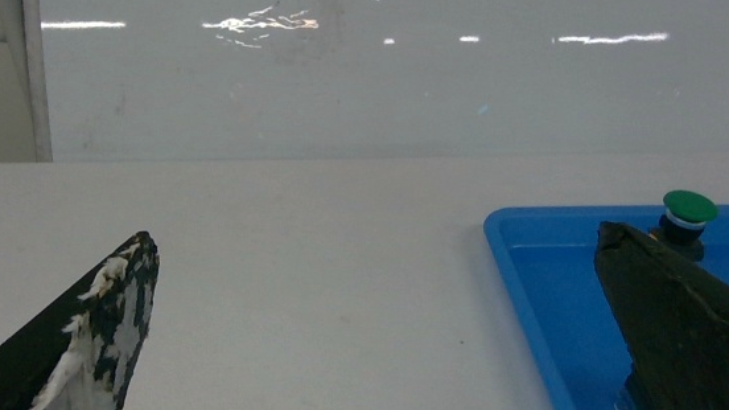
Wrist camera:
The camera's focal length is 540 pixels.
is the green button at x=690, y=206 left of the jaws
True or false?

False

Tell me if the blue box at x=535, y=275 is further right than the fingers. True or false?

True

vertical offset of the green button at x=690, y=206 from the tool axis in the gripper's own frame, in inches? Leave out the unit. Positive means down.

7.6

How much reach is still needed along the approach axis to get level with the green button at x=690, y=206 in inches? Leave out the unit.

10.0

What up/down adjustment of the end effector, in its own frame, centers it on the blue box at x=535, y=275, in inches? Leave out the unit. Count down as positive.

10.7

